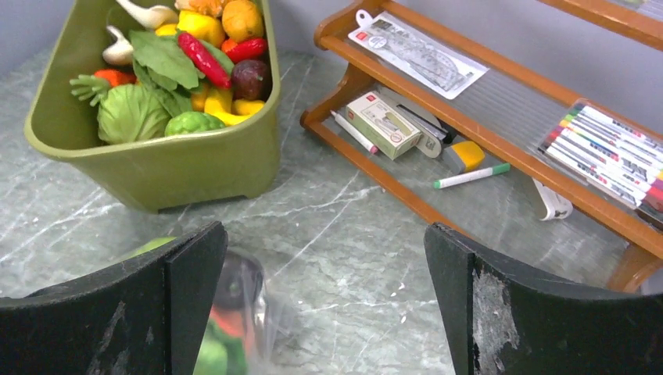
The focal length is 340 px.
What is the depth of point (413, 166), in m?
0.528
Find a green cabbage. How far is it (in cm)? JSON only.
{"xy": [132, 116], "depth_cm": 44.4}
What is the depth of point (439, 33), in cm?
46.5
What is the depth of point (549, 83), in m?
0.411
